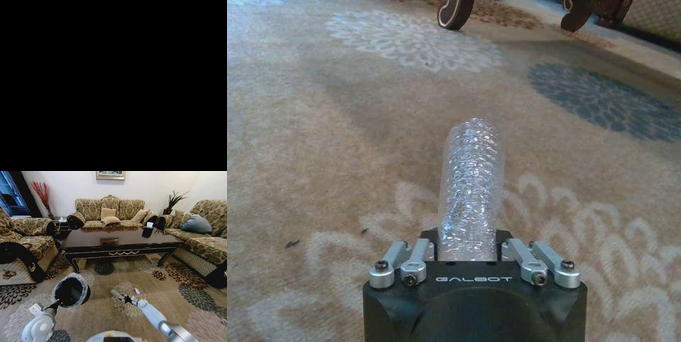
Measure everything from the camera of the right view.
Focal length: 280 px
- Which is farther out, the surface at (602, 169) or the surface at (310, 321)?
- The surface at (602, 169)
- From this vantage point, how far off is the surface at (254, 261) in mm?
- 197 millimeters
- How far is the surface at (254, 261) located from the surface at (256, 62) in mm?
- 379 millimeters
